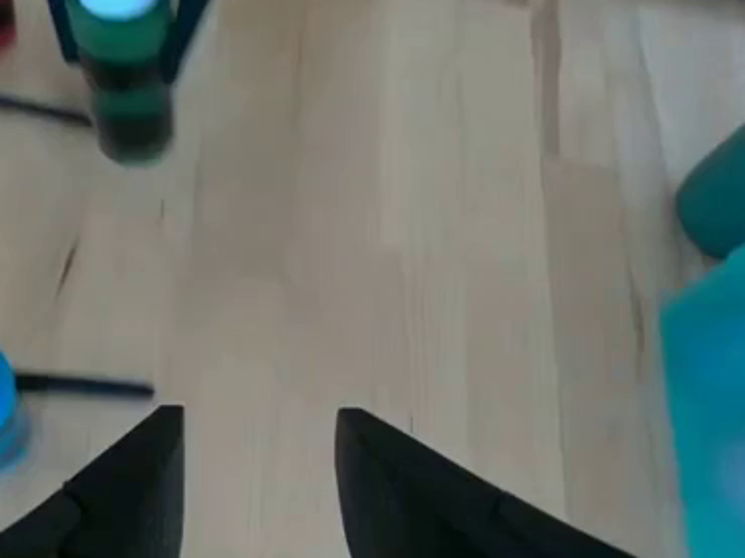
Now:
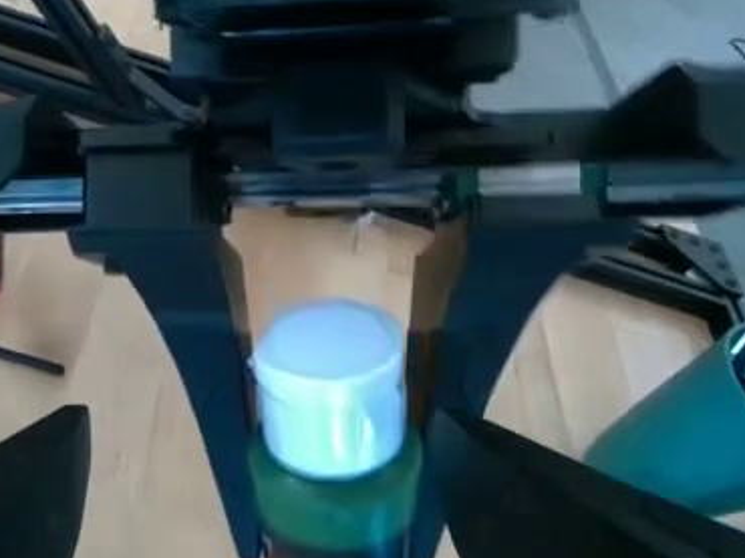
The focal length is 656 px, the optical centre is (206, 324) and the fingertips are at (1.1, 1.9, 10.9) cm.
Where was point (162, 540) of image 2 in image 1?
[214, 288]
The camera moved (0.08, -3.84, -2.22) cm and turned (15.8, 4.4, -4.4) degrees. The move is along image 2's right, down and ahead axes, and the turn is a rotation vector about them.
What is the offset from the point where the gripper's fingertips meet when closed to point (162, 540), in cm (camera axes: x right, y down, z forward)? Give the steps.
In image 1: (214, 288)
Lens distortion: small
With the camera's turn undone = (214, 288) rotated by (-15.8, -4.4, 4.4) degrees = (159, 470)
Shift in y = 470 − 540 = -70 px
Pixels from centre = 470 − 324 = 146 px
Depth = (focal length × move down − pixels from centre × move ahead) / shift = (656 × (-3.84) − 146 × (-2.22)) / (-70) = (-2519.04 − (-324.12)) / (-70) = -2194.92 / (-70) = 31.4 cm
Right of the camera = (x − centre x) × depth / focal length = (162 − 206) × 31.4 / 656 = -2.1 cm
Down from the camera = (y − centre y) × depth / focal length = (540 − 324) × 31.4 / 656 = 10.3 cm
From the fingertips = (right, down, depth) − fingertips = (-2.1, 10.3, 31.4) − (1.1, 1.9, 10.9) = (-3.2, 8.4, 20.5) cm
Is that point where the fingertips would close? no
